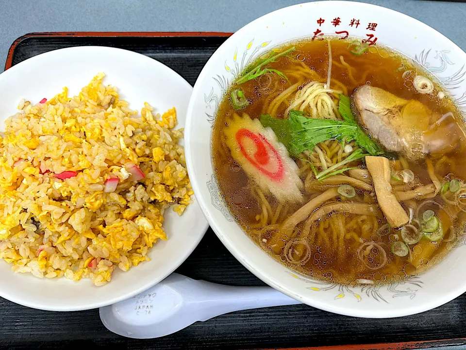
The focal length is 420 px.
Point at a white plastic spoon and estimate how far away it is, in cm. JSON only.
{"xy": [183, 305], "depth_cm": 30.0}
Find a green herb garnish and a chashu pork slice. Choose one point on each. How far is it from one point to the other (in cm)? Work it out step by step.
Green herb garnish: at (320, 132), depth ≈ 27.9 cm
Chashu pork slice: at (404, 124), depth ≈ 28.7 cm
Difference across the image ≈ 5.9 cm
Depth difference = 28.7 − 27.9 = 0.8 cm
Total distance = √(difference across the image² + depth difference²) = √(5.9² + 0.8²) = 6.0 cm
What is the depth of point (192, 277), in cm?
32.4
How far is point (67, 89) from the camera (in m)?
0.34
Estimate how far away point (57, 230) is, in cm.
29.2
